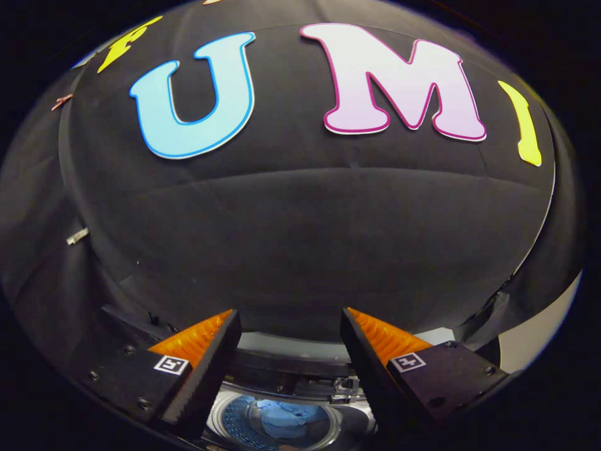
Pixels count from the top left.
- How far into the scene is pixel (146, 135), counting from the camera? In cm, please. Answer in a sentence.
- In camera coordinates, pixel (146, 135) has a depth of 33.0 cm.
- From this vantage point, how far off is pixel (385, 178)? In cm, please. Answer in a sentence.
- The distance between the lens and pixel (385, 178) is 34.3 cm.
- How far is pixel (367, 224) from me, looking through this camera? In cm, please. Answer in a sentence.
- From the viewpoint of this photo, pixel (367, 224) is 39.4 cm away.
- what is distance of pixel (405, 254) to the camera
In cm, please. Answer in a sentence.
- The depth of pixel (405, 254) is 41.9 cm.
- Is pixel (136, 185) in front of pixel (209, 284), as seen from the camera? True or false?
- true
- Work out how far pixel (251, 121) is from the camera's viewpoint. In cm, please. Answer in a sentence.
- Pixel (251, 121) sits 31.4 cm from the camera.
